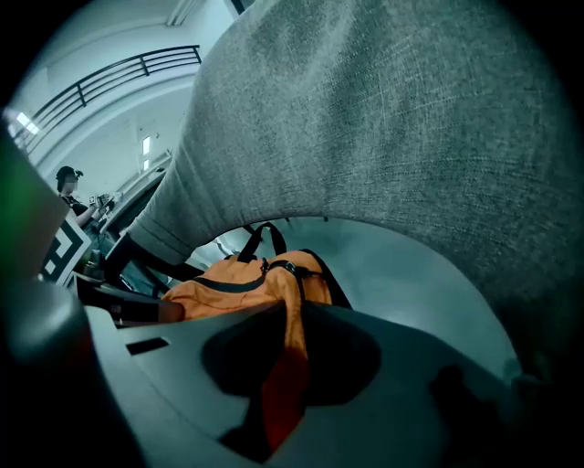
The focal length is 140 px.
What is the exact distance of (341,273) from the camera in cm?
68.5

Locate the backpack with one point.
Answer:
(237, 283)

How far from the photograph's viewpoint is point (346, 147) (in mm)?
88

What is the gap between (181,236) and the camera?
0.194 metres

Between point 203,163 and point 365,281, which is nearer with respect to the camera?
point 203,163

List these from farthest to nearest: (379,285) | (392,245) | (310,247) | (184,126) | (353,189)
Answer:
(310,247) → (392,245) → (379,285) → (184,126) → (353,189)

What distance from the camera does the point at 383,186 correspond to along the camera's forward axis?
0.274 feet

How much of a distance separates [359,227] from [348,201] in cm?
80.6

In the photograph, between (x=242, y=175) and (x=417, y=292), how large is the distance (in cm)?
77.3

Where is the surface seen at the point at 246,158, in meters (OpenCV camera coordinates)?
(-0.057, -0.088, 0.142)

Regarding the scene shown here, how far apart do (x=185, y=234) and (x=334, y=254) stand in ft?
2.360

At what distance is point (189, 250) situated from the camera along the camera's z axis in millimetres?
216

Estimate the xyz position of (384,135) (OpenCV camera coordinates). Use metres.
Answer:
(0.053, -0.060, 0.064)

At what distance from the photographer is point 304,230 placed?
98.5 cm

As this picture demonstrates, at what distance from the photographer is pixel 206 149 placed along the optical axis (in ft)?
0.467

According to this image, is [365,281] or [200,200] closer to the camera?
[200,200]

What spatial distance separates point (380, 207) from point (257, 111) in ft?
0.468

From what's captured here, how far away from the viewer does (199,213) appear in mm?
190
